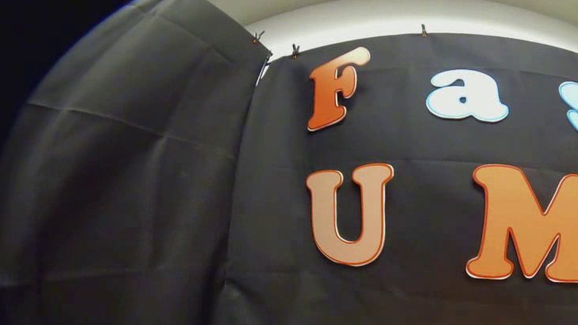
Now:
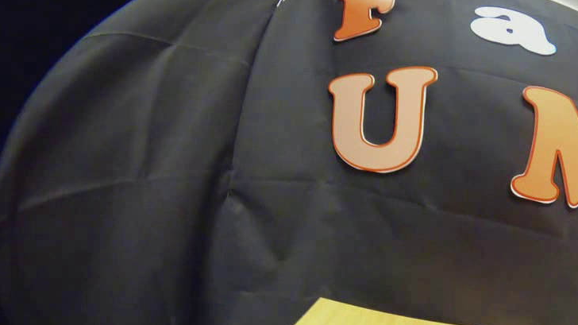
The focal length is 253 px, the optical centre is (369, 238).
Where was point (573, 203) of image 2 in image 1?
[529, 274]
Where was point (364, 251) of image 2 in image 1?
out of view
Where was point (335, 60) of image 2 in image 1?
[310, 152]
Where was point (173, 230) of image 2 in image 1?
[181, 311]
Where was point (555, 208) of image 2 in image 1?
[512, 281]
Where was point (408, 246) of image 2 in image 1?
out of view
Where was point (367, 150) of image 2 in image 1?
[341, 246]
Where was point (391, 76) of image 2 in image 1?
[355, 174]
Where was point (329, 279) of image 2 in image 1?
out of view
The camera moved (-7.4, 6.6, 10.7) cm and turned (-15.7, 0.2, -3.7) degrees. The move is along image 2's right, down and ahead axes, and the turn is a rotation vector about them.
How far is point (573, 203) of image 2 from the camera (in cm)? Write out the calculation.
Same point in image 1: (529, 274)
Lens distortion: too large to triangulate
Depth by eye ~ 43.7 cm
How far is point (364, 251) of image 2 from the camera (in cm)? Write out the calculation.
Same point in image 1: out of view, so can't triangulate
Depth by eye ~ 66.0 cm
